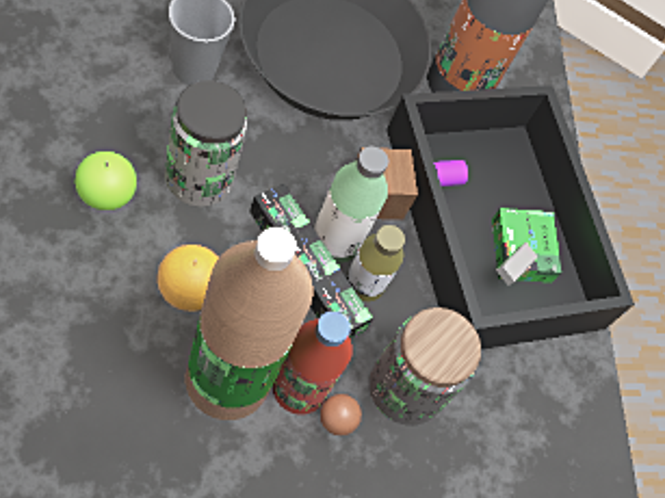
quick check: the point at <503, 98> or the bottle at <354, 204> closer to cam? Answer in a sentence.
The bottle at <354, 204> is in front.
Is the distance from the camera to the jar at <204, 141> smaller than the distance from the camera to the point at <601, 185>? Return a boolean.
true
What's the as-the-crow-flies distance from the bottle at <354, 204> to the point at <191, 152> in centimetres? Answer in a sentence.
They're about 17.4 centimeters apart.
How far is the point at <24, 169> from where the picture was taken in centimetres? Tell me briefly.
About 111.4 centimeters from the camera.
Estimate how far from the lens the point at <191, 152> is. Report lengths in centimetres. Answer in a sentence.
I'd estimate 104.1 centimeters.
